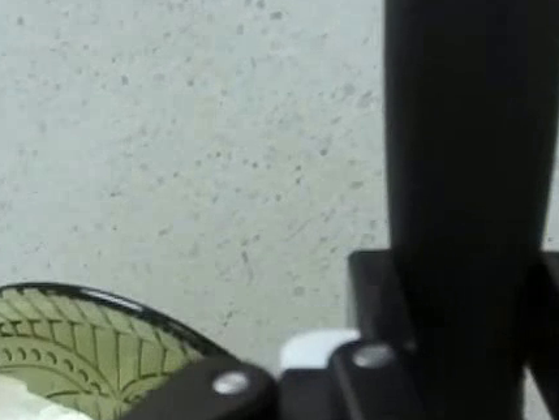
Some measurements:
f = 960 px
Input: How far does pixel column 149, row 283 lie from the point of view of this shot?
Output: 46.6 cm
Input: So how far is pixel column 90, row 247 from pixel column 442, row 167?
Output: 34.8 cm
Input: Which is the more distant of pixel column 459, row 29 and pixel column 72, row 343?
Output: pixel column 72, row 343
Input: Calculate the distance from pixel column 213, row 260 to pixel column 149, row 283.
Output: 4.2 cm
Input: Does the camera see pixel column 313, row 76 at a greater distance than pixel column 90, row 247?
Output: no
